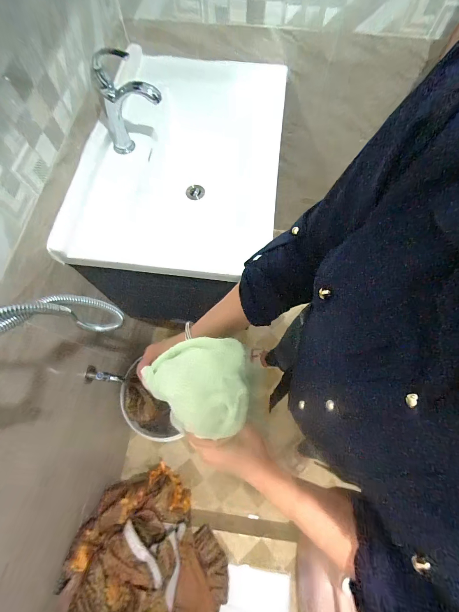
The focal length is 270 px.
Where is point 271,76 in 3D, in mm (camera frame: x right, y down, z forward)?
(135, -733, 869)

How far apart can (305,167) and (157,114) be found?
2.452 feet

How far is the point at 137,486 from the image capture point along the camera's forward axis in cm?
95.3

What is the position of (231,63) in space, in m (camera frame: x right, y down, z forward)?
(0.007, -0.708, 0.794)

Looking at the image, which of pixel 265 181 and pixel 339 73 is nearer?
pixel 339 73

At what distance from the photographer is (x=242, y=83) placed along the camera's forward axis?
2.844 ft

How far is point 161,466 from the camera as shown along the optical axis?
1.042m

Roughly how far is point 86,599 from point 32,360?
63.7 centimetres

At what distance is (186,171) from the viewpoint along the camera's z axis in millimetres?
1168

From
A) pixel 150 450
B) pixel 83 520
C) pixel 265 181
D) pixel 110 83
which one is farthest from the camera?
pixel 265 181

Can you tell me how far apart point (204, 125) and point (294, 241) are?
88.3cm

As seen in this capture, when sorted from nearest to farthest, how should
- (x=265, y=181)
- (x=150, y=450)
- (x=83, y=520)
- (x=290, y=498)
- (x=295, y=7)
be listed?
1. (x=290, y=498)
2. (x=295, y=7)
3. (x=83, y=520)
4. (x=150, y=450)
5. (x=265, y=181)

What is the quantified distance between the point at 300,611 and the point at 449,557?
3.060ft

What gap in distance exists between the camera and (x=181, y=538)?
843 mm

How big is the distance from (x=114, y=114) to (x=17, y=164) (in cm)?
30.1

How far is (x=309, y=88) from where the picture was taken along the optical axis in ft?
3.166

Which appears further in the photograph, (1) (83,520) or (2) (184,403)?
(1) (83,520)

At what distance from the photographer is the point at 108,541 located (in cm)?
77.4

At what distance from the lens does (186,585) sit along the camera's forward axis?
0.800 metres

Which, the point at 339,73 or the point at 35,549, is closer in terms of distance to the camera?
the point at 35,549

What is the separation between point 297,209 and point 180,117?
82.3 cm

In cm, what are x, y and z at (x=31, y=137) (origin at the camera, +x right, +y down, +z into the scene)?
(-37.2, -31.5, 51.0)

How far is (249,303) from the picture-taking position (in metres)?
0.412
